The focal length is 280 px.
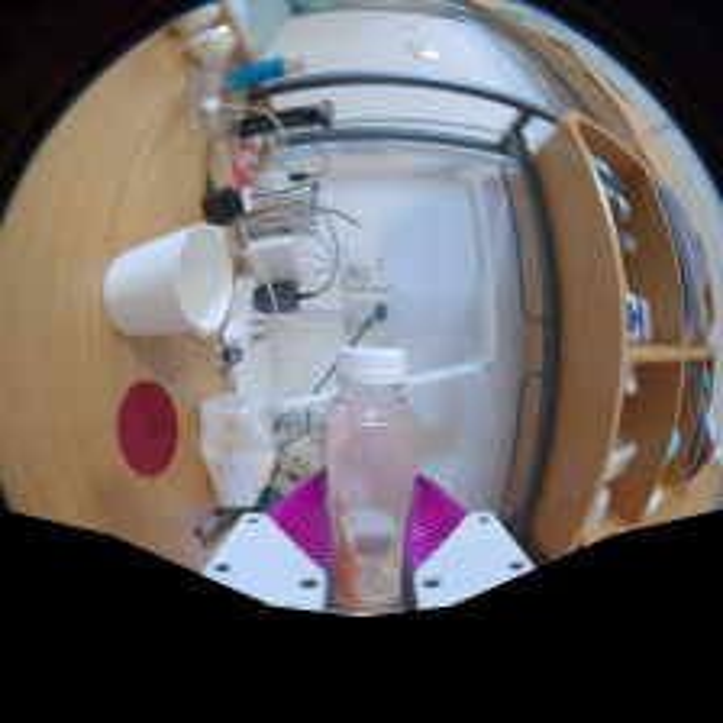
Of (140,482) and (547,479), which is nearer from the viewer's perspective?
(140,482)

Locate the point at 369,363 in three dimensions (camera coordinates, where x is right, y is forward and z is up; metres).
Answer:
(0.003, 0.110, -0.001)

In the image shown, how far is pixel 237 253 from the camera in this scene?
374 mm

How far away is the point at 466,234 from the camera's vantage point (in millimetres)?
468

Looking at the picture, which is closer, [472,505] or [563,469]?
[563,469]

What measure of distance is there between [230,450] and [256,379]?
0.150m

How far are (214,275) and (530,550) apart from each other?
2.186ft

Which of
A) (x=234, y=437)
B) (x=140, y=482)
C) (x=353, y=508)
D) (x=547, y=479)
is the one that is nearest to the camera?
(x=353, y=508)

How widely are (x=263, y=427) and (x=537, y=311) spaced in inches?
17.67

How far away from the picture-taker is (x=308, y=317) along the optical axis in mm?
483

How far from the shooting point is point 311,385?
49.8 centimetres

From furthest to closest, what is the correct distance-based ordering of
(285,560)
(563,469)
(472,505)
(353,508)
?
(472,505) → (563,469) → (353,508) → (285,560)

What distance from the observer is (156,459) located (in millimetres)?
193

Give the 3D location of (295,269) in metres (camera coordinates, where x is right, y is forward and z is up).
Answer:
(-0.094, 0.376, 0.128)

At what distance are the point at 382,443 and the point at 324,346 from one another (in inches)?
15.54

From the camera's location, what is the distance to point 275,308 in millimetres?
381

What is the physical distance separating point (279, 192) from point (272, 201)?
18 millimetres

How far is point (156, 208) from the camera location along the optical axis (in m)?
0.179

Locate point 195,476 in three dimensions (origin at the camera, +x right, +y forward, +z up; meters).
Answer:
(-0.187, 0.256, -0.129)

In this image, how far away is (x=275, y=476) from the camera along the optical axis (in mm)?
380

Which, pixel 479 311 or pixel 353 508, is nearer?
pixel 353 508

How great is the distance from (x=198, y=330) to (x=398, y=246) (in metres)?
0.399

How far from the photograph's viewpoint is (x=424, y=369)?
0.497m
